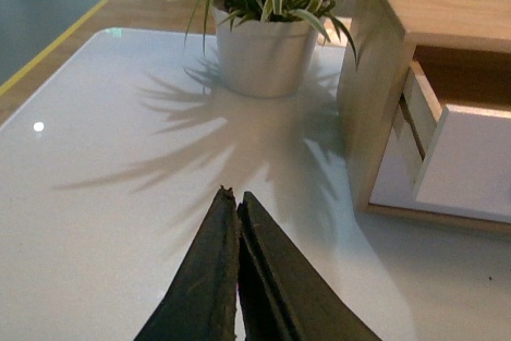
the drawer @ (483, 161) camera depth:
28.6 cm.
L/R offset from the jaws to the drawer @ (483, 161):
Right by 18.3 cm.
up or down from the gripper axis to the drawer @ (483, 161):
Down.
